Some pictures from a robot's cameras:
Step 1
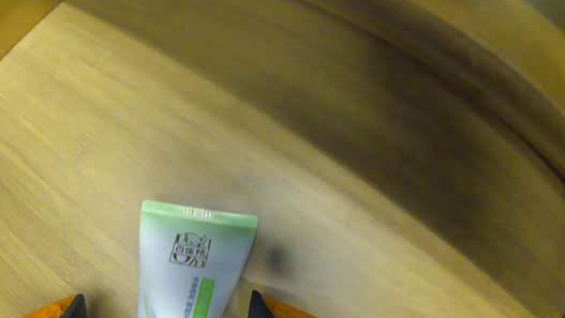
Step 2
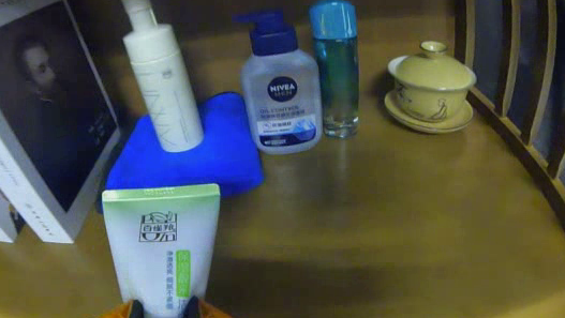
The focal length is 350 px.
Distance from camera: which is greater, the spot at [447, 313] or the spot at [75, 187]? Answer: spot at [75, 187]
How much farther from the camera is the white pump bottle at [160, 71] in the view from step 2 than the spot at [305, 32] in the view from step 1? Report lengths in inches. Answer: 2.2
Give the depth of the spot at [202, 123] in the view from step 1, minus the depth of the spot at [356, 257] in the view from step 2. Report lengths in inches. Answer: -1.7
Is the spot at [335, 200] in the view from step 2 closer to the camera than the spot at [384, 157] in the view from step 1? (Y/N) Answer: N
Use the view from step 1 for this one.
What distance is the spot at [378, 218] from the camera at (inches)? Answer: 7.0
